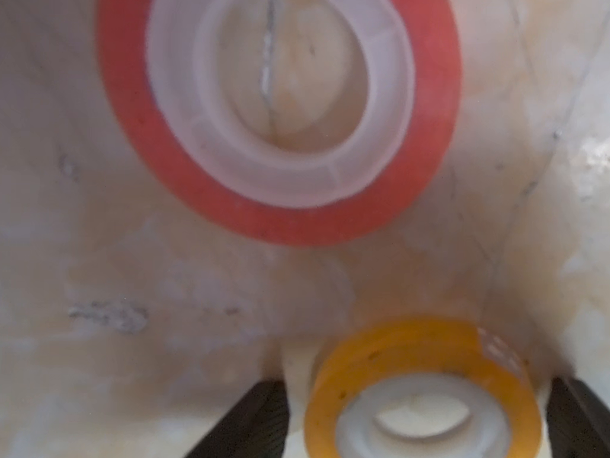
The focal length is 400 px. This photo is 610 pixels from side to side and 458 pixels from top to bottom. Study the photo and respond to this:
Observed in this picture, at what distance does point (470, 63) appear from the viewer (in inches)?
2.33

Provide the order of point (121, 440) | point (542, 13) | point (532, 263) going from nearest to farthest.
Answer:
point (542, 13), point (532, 263), point (121, 440)

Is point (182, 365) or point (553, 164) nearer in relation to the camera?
point (553, 164)

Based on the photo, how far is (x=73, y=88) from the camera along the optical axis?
0.08m

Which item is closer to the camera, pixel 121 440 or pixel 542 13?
pixel 542 13

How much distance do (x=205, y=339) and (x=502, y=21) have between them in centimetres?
8.8

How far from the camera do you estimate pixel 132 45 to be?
68 mm

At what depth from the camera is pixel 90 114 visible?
0.264 feet

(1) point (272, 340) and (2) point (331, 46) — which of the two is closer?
(2) point (331, 46)

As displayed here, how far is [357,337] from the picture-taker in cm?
9.1

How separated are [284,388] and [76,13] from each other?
8.2 cm

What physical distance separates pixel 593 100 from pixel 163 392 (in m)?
0.11

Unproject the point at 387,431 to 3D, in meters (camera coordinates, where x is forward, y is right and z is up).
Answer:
(0.106, 0.022, -0.048)

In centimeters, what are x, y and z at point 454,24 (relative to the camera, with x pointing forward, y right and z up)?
(5.3, 2.2, 2.9)

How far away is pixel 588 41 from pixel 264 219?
0.06 meters

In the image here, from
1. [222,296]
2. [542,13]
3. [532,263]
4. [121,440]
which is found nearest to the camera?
[542,13]

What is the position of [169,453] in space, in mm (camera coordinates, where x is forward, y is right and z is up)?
(125, -32, -54)

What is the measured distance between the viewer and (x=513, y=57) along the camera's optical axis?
57 millimetres

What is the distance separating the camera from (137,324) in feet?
0.34

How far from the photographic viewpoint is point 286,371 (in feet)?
0.34

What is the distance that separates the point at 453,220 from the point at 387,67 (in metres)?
0.03

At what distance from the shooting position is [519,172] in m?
0.07
